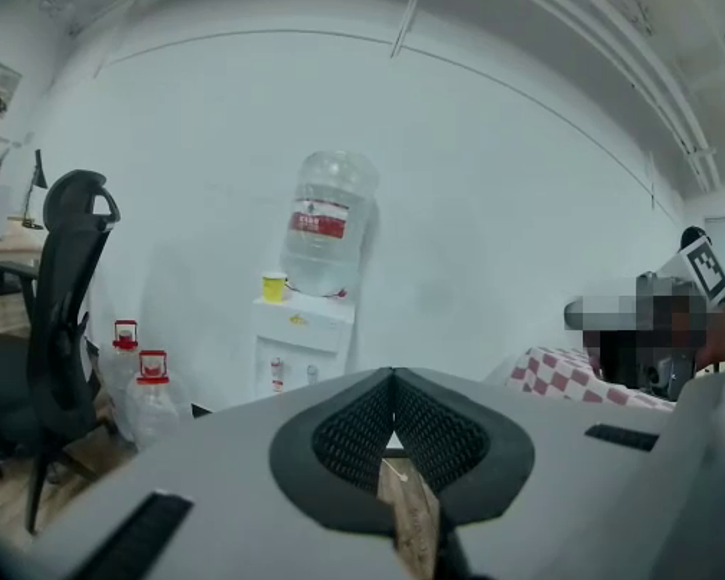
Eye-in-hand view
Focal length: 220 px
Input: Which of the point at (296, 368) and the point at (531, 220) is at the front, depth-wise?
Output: It looks like the point at (296, 368) is nearer.
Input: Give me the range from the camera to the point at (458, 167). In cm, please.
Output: The point at (458, 167) sits about 81.5 centimetres away.
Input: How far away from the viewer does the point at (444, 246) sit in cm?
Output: Around 86.9 centimetres.
